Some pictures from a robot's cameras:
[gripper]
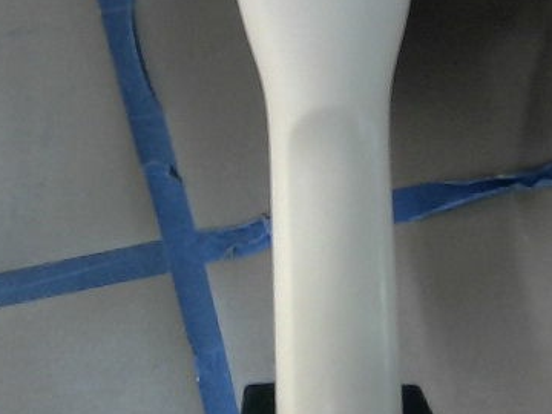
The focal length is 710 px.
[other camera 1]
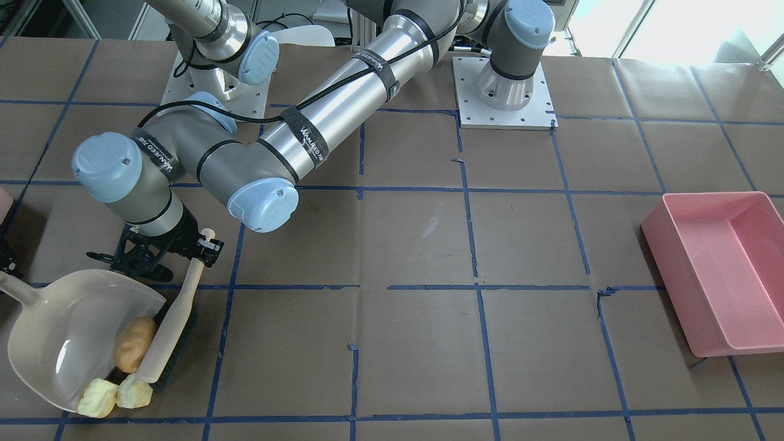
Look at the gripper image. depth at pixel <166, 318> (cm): 20.7
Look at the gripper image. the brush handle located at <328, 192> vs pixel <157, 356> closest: brush handle located at <328, 192>
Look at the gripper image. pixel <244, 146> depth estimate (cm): 19.3
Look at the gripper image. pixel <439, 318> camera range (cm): 20.3
